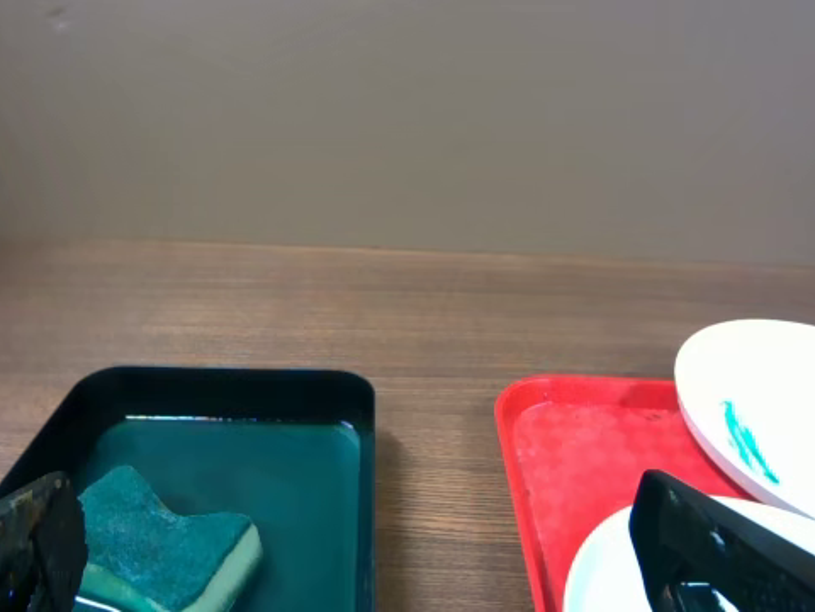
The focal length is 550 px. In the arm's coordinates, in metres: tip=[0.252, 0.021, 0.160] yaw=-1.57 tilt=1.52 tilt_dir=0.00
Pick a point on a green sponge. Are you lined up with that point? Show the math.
Green sponge: pixel (172, 563)
Going straight down, the gripper lands: below the image
Error right in the image ≈ -0.081 m
Error up in the image ≈ 0.089 m
Image right, in the arm's axes = (cos(yaw), sin(yaw)) = (cos(-1.57), sin(-1.57)) = (0.001, -1.000)
Image up, in the arm's axes = (-sin(yaw), cos(yaw)) = (1.000, 0.001)
Move = error right * image right + error up * image up = -0.081 * (0.001, -1.000) + 0.089 * (1.000, 0.001) = (0.089, 0.081) m
Target = tip + move = (0.252, 0.021) + (0.089, 0.081) = (0.341, 0.102) m
Length of the move = sqrt(0.089^2 + 0.081^2) = 0.120 m
Lined up (within 0.02 m)? 0.120 >= 0.02, so no
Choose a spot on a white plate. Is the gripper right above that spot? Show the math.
White plate: pixel (790, 385)
Going straight down, the gripper lands: below the image
Error right in the image ≈ 0.301 m
Error up in the image ≈ 0.240 m
Image right, in the arm's axes = (cos(yaw), sin(yaw)) = (cos(-1.57), sin(-1.57)) = (0.001, -1.000)
Image up, in the arm's axes = (-sin(yaw), cos(yaw)) = (1.000, 0.001)
Move = error right * image right + error up * image up = 0.301 * (0.001, -1.000) + 0.240 * (1.000, 0.001) = (0.240, -0.301) m
Target = tip + move = (0.252, 0.021) + (0.240, -0.301) = (0.492, -0.280) m
Length of the move = sqrt(0.240^2 + (-0.301)^2) = 0.385 m
Lined up (within 0.02 m)? 0.385 >= 0.02, so no
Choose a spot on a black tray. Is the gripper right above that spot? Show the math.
Black tray: pixel (160, 393)
Going straight down, the gripper lands: below the image
Error right in the image ≈ -0.128 m
Error up in the image ≈ 0.219 m
Image right, in the arm's axes = (cos(yaw), sin(yaw)) = (cos(-1.57), sin(-1.57)) = (0.001, -1.000)
Image up, in the arm's axes = (-sin(yaw), cos(yaw)) = (1.000, 0.001)
Move = error right * image right + error up * image up = -0.128 * (0.001, -1.000) + 0.219 * (1.000, 0.001) = (0.219, 0.128) m
Target = tip + move = (0.252, 0.021) + (0.219, 0.128) = (0.471, 0.149) m
Length of the move = sqrt(0.219^2 + 0.128^2) = 0.254 m
Lined up (within 0.02 m)? 0.254 >= 0.02, so no
